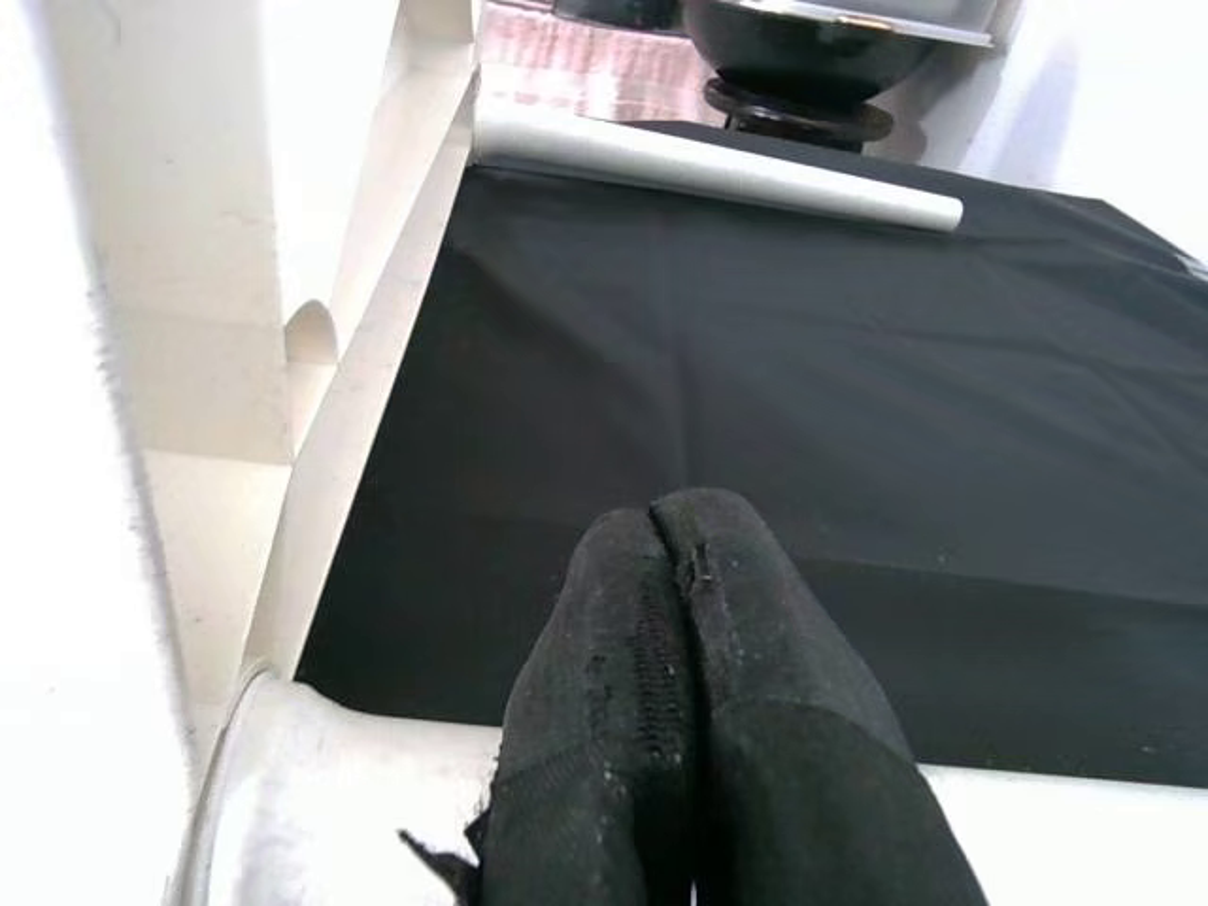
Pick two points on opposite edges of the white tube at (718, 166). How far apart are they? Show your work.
Real span ≈ 3.4 cm
Opposite edges: (713, 197), (721, 148)
Span in the image = sqrt((721 - 713)^2 + (197 - 148)^2) = 50 px
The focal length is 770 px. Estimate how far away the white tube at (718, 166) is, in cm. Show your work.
Depth = focal length * real span / span in the image = 770 * 3.4 / 50 = 52.4 cm
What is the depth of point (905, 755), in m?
0.06
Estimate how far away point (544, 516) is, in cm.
26.8
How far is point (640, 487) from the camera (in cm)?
28.5
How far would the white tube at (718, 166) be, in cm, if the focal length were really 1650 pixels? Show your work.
Depth = focal length * real span / span in the image = 1650 * 3.4 / 50 = 112.2 cm
